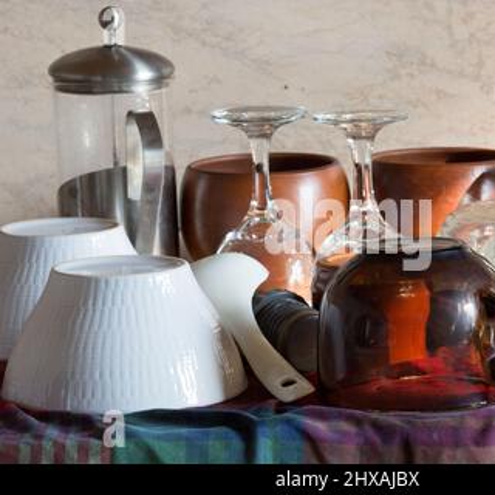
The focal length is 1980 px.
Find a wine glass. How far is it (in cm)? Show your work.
Location: (361, 195)
Opposite edges: (317, 308), (368, 110)
Size in pixels = sqrt((368 - 317)^2 + (308 - 110)^2) = 204 px
Real size ≈ 13.0 cm
Depth = focal length * real size / size in pixels = 1980 * 13.0 / 204 = 126.2 cm
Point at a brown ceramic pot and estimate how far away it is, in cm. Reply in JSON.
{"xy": [458, 178], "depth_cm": 138.2}
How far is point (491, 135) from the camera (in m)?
1.820
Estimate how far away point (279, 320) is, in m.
1.165
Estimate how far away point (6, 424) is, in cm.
106.0
